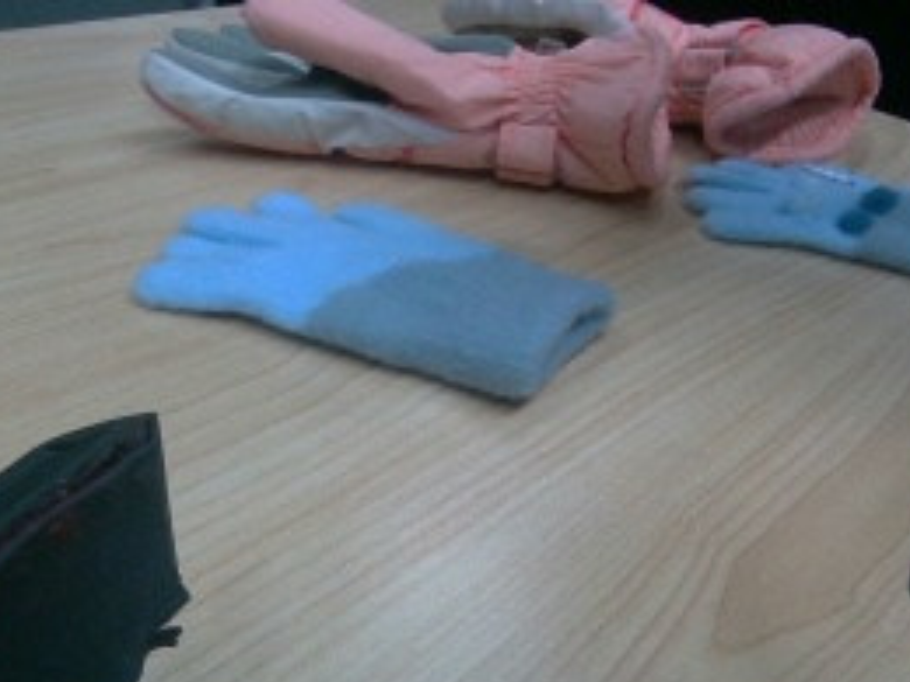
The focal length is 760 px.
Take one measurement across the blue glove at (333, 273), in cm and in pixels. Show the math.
Actual size ≈ 13.4 cm
Edge pixels: (184, 235), (591, 340)
Size in the image = √((591 - 184)² + (340 - 235)²) = 420 px
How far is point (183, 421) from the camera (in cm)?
18.3
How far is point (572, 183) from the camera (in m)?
0.291
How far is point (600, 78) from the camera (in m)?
0.279
